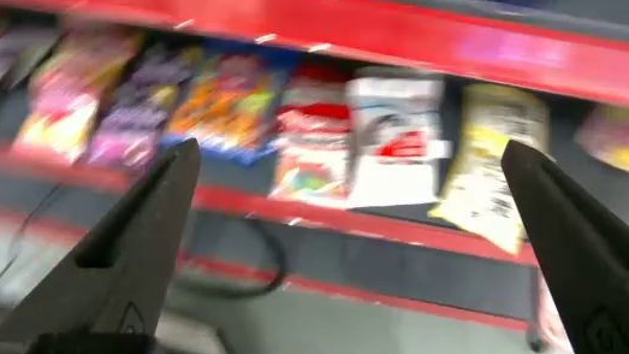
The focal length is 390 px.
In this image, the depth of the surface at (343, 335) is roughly 101.9 cm.
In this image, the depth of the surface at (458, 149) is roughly 67.9 cm.
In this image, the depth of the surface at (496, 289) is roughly 98.8 cm.
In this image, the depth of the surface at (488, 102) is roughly 70.8 cm.
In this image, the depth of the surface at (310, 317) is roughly 102.9 cm.
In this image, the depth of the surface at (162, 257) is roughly 9.9 cm.
